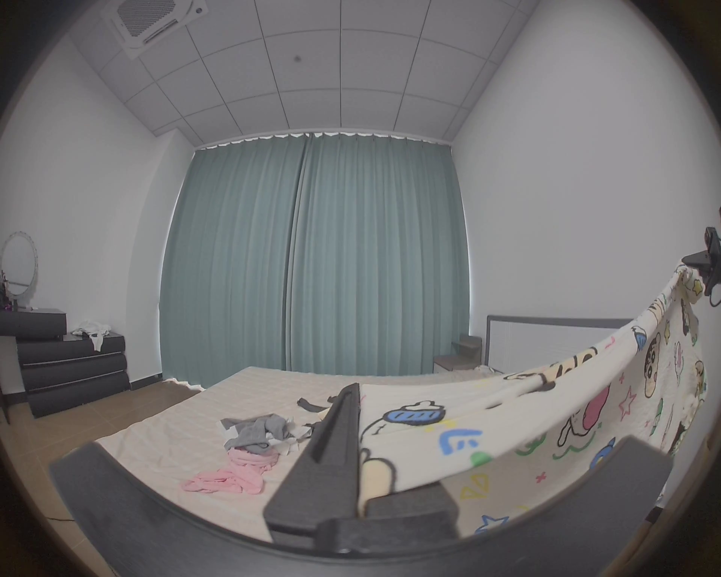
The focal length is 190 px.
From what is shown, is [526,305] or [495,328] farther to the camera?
[495,328]

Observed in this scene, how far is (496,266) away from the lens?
53.63 inches

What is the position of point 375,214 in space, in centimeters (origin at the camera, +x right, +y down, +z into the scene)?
(14.7, -70.8, 178.5)

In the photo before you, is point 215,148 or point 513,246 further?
point 215,148

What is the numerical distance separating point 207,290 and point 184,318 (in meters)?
0.430

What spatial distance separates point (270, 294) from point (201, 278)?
818mm

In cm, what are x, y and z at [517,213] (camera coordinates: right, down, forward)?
(111.1, -53.0, 108.2)

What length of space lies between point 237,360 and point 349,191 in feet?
6.447

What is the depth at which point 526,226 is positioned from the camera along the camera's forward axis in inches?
39.85

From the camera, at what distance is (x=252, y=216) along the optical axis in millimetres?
1709

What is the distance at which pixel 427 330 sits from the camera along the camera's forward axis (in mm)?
1738

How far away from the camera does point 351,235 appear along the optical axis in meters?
1.751

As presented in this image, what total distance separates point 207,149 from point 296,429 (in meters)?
3.141

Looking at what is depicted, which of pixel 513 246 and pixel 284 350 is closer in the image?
pixel 513 246

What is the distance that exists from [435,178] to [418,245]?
33.73 inches

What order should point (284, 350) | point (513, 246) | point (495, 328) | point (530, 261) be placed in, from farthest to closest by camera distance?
point (284, 350)
point (495, 328)
point (513, 246)
point (530, 261)

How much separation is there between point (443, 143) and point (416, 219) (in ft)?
3.901

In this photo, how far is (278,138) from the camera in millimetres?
1825

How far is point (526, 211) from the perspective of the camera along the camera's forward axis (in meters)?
0.996

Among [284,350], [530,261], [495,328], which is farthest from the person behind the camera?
[284,350]

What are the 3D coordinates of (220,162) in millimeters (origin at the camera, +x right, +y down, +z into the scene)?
(-1676, -1519, 1755)

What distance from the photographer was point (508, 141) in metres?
1.025

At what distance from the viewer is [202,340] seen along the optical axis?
158.6 cm
